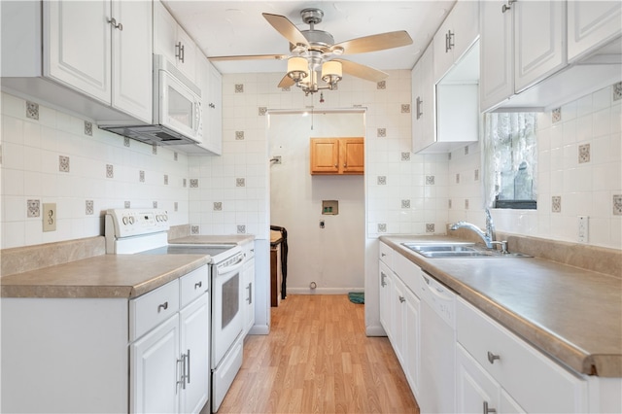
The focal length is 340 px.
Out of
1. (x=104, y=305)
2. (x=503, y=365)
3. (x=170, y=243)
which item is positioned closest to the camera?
(x=503, y=365)

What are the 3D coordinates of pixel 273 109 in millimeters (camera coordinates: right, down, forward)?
(-341, -890, 3074)

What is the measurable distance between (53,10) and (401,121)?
2523 millimetres

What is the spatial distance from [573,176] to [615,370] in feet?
3.90

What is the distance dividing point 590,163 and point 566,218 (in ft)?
0.89

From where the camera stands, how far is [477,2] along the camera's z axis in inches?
67.5

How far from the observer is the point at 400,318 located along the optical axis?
2162mm

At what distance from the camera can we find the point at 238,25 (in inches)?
89.3

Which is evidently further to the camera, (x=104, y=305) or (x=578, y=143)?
(x=578, y=143)

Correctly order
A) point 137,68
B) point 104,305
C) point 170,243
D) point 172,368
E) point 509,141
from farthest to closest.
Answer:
point 170,243, point 509,141, point 137,68, point 172,368, point 104,305

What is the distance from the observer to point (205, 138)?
265 centimetres

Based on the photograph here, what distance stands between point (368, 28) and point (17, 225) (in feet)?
7.30

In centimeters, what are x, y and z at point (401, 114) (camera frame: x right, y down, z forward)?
(81, -83, 302)

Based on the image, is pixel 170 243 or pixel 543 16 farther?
pixel 170 243

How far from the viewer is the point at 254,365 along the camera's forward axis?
244 centimetres

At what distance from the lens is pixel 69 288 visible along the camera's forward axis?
110cm

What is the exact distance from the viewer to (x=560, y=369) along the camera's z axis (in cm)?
68

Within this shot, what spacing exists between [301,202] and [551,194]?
3.13 metres

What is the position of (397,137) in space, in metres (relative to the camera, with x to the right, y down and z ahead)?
(0.78, -0.62, 3.03)

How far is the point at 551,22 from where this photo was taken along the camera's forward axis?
1.14 meters

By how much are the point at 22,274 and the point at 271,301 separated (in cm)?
281

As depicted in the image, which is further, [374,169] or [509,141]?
[374,169]

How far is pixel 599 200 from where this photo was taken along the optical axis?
1.37 meters
